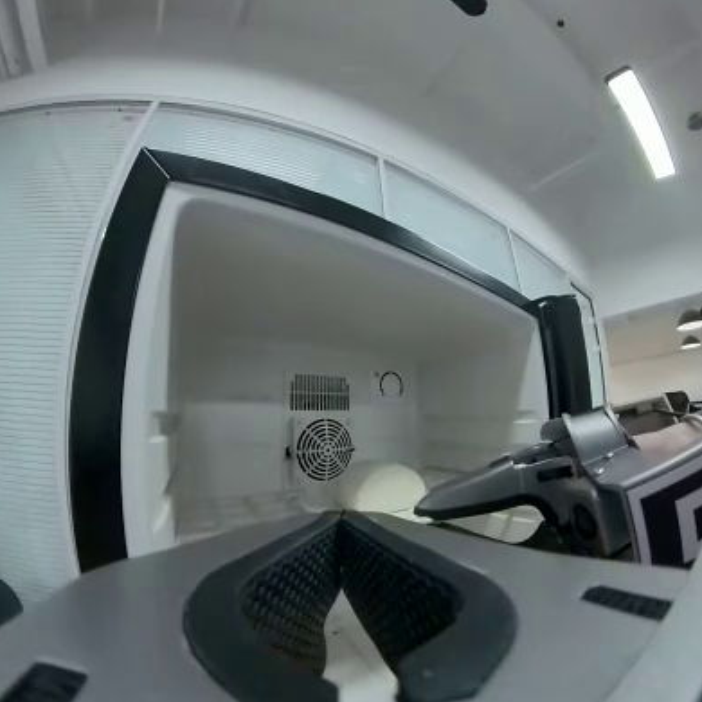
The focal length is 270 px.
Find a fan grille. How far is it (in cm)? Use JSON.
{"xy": [323, 447], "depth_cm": 33.9}
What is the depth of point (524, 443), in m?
0.28
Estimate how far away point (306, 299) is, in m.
0.21
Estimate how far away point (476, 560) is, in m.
0.07
